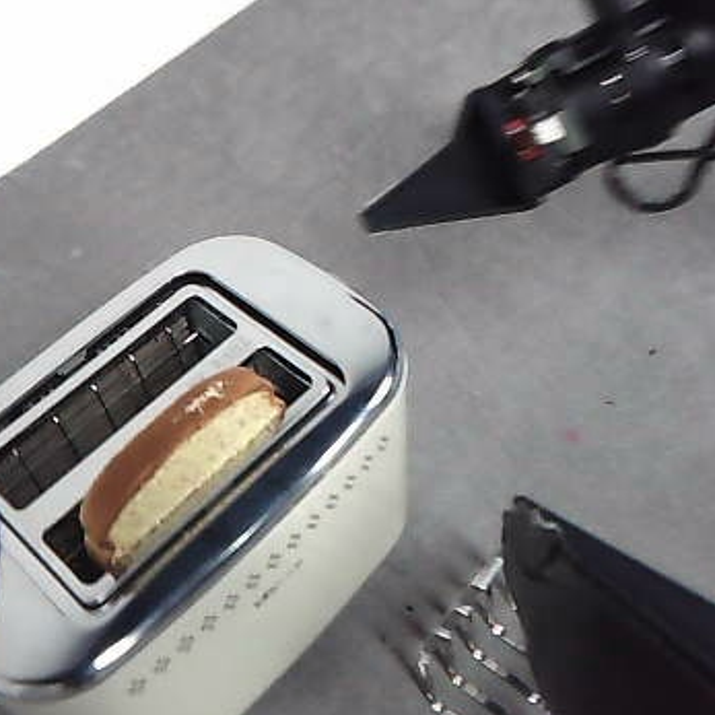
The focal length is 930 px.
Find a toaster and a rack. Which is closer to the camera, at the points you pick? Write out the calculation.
Toaster: pixel (237, 670), depth ~ 46.9 cm
Rack: pixel (472, 670), depth ~ 52.7 cm
Comparison: 46.9 < 52.7
Closer: toaster
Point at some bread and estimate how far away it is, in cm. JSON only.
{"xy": [176, 464], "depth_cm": 41.2}
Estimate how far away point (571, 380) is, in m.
0.64
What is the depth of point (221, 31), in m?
0.94
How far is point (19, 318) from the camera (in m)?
0.74
